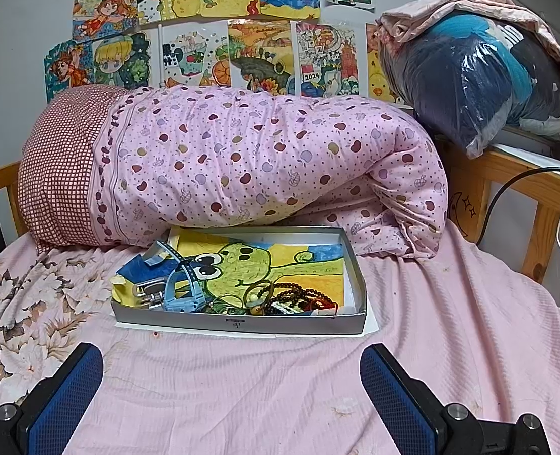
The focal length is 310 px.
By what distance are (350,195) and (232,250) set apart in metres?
0.26

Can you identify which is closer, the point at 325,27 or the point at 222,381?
the point at 222,381

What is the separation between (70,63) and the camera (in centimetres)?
95.9

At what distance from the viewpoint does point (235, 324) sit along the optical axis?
36.9cm

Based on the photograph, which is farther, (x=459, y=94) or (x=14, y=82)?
(x=14, y=82)

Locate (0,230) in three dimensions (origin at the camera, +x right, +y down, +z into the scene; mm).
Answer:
(-1502, -29, 1175)

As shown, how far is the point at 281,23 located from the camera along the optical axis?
107.6 cm

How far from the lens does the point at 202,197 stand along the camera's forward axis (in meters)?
0.52

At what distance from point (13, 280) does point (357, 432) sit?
64.8 centimetres

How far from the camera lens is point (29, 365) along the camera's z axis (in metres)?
0.27

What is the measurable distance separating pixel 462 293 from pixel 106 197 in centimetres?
63.2

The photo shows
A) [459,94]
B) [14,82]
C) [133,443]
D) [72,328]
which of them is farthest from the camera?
[14,82]

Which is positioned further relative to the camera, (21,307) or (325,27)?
(325,27)

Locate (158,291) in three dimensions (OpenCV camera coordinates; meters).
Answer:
(-0.168, 0.089, 0.403)

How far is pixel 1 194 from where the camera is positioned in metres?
1.10

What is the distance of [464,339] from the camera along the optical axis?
0.32m

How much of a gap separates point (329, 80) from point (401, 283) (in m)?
1.02

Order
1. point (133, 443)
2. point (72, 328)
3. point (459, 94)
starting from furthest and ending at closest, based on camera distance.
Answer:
point (459, 94)
point (72, 328)
point (133, 443)

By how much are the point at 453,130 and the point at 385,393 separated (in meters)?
0.57

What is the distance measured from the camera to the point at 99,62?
0.99m

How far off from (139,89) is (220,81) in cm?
48.6

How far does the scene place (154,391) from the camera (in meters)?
0.28

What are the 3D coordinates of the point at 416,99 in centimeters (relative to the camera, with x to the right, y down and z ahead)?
(30.5, -28.0, 59.0)
